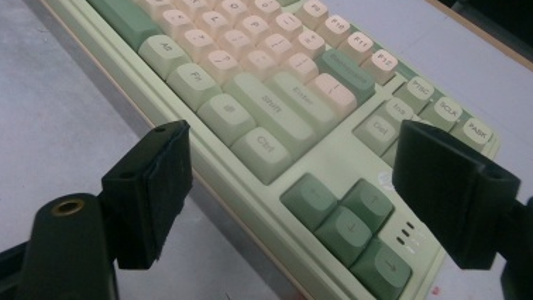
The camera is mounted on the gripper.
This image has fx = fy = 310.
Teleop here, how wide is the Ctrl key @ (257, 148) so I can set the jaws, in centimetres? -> About 2.2 centimetres
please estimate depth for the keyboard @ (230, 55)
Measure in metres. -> About 0.165 metres
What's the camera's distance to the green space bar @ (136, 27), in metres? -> About 0.152 metres
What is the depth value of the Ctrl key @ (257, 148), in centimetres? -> About 13.0 centimetres
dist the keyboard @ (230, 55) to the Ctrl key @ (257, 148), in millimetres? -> About 61 millimetres
